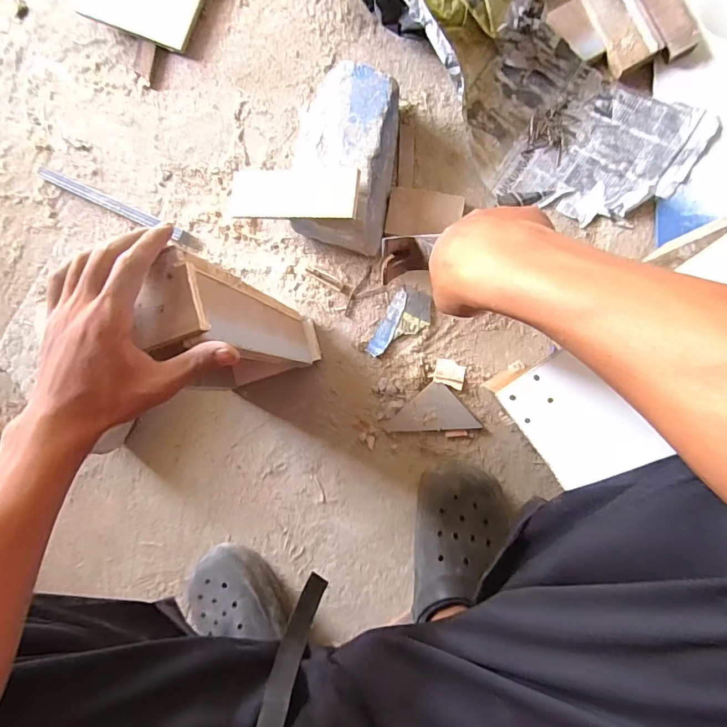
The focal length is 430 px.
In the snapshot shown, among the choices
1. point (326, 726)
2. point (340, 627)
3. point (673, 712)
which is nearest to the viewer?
point (673, 712)

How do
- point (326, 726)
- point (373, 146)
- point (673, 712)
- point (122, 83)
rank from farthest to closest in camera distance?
point (122, 83), point (373, 146), point (326, 726), point (673, 712)

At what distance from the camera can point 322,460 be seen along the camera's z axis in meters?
0.601

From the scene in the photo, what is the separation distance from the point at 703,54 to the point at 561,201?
0.223 meters

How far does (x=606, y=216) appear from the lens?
54.2cm

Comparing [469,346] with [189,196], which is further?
[189,196]

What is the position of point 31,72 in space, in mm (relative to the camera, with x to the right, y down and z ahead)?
(-528, -462, 687)

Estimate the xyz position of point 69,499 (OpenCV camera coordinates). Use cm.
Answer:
(-43.8, 20.3, 64.5)

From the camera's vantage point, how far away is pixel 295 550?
0.606m

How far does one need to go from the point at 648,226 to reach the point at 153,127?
69.9 centimetres

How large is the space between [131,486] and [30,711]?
0.352m

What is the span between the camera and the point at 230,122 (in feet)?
2.063

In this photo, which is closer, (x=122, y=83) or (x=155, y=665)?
(x=155, y=665)

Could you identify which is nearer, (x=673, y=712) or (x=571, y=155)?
(x=673, y=712)

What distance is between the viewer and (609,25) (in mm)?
521

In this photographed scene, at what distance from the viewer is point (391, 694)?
34.5 centimetres

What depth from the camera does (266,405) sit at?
2.022 ft

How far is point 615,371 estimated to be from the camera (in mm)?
179

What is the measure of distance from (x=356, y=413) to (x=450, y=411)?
0.127 m

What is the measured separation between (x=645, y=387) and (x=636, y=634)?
0.404ft

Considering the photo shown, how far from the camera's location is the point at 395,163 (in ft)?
1.912

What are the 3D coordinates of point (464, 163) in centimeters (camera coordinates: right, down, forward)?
(13.4, -26.4, 57.1)

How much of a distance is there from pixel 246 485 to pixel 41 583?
0.336 meters
